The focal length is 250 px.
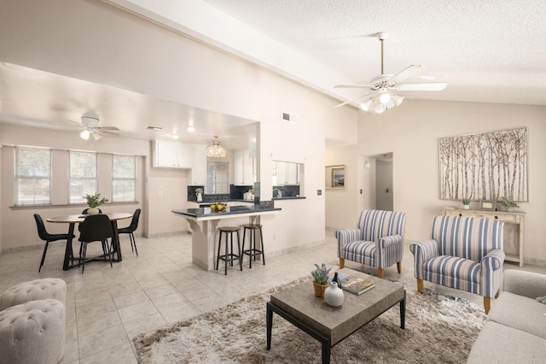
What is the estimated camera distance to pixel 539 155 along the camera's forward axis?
4129 mm

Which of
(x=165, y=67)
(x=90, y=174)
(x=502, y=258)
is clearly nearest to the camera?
(x=502, y=258)

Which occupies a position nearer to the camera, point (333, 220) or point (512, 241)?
point (512, 241)

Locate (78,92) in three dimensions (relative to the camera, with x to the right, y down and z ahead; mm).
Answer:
(-2398, -1097, 3088)

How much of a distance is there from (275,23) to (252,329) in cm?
352

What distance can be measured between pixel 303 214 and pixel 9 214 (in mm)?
5919

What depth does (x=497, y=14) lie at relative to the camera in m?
2.19

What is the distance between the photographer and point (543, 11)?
2.03 m

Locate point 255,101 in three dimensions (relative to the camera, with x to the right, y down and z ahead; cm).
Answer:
(-30, -140, 436)

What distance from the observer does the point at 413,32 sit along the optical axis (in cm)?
282

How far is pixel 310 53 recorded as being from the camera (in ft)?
13.0

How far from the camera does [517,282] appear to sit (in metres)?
2.18

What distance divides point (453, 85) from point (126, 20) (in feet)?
15.3

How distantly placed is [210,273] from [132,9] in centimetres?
345

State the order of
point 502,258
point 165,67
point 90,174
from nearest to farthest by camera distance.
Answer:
point 502,258 → point 165,67 → point 90,174

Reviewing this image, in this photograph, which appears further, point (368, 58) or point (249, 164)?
point (249, 164)

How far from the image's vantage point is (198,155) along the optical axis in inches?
274

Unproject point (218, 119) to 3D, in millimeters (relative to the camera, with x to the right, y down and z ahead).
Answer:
(-906, -1049, 4199)

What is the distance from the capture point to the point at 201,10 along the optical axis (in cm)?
299

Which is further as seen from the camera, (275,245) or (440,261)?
(275,245)

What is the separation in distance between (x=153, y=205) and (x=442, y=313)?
6.20 meters

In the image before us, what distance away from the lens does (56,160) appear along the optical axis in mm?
5527

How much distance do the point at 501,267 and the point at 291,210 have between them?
3.18 metres
